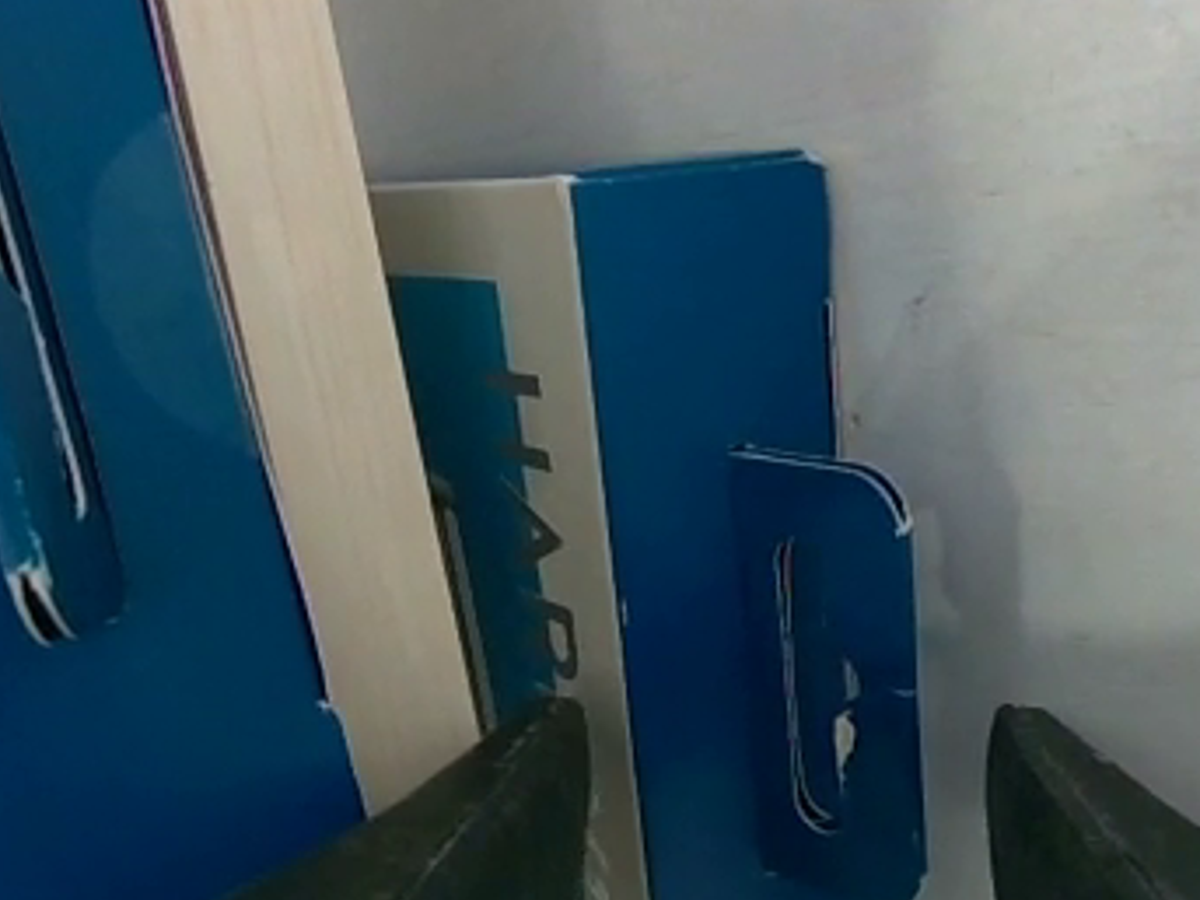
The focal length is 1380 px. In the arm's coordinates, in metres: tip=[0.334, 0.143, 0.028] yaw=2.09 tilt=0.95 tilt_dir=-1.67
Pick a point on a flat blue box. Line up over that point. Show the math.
Flat blue box: pixel (690, 614)
Going straight down, the gripper lands at: (788, 700)
Gap right in the picture: about -0.007 m
Gap up in the picture: about 0.011 m
Picture right, in the arm's axes = (cos(yaw), sin(yaw)) = (cos(2.09), sin(2.09)) = (-0.496, 0.868)
Picture up, in the arm's axes = (-sin(yaw), cos(yaw)) = (-0.868, -0.496)
Move = gap right * picture right + gap up * picture up = -0.007 * (-0.496, 0.868) + 0.011 * (-0.868, -0.496) = (-0.006, -0.012) m
Goal = tip + move = (0.334, 0.143) + (-0.006, -0.012) = (0.328, 0.131) m
Length of the move = sqrt((-0.006)^2 + (-0.012)^2) = 0.013 m
Lined up already (within 0.02 m)? 0.013 < 0.02, so yes
